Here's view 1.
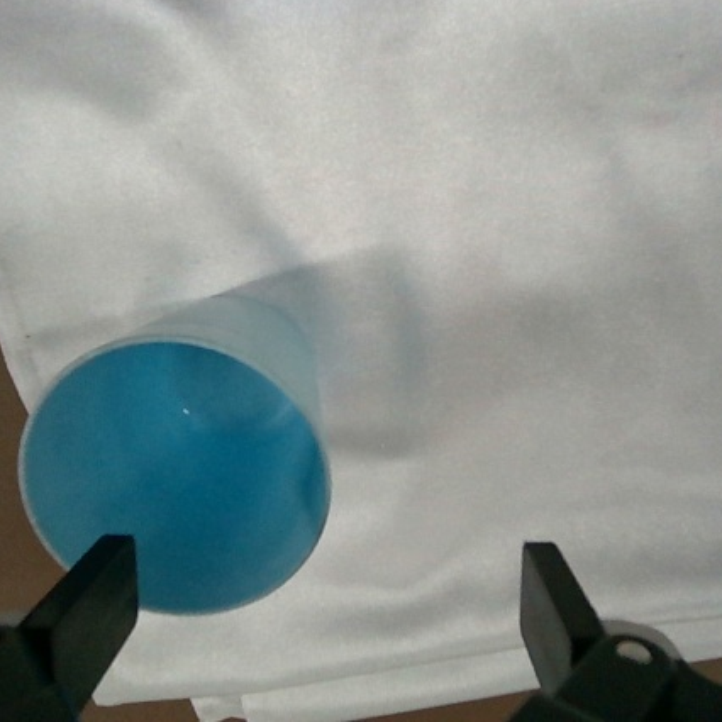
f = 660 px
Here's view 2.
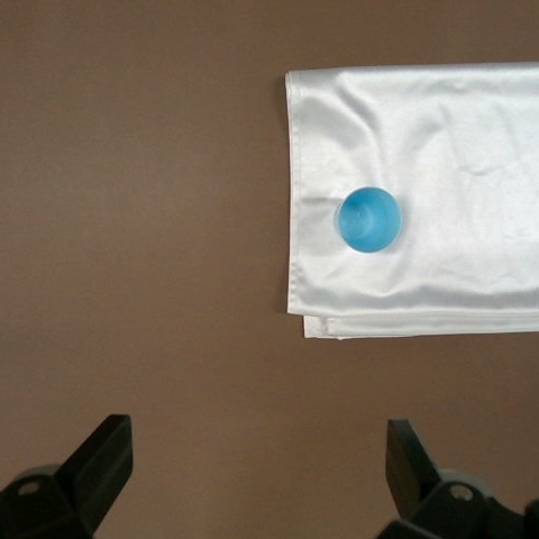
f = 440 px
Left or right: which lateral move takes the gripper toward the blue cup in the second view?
right
